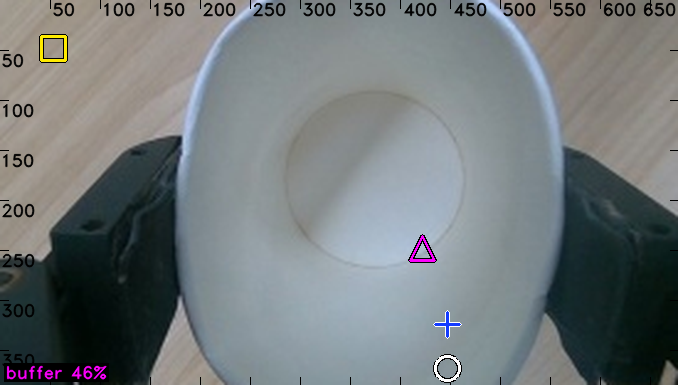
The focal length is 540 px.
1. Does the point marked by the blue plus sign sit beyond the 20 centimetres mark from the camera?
No.
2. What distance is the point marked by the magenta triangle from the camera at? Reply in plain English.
The z-distance from the camera to the point marked by the magenta triangle is 14.9 centimetres.
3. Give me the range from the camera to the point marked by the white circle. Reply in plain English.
From the viewpoint of this photo, the point marked by the white circle is 9.2 centimetres away.
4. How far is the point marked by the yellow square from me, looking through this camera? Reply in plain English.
Seen from the camera, the point marked by the yellow square lies at a depth of 24.0 centimetres.
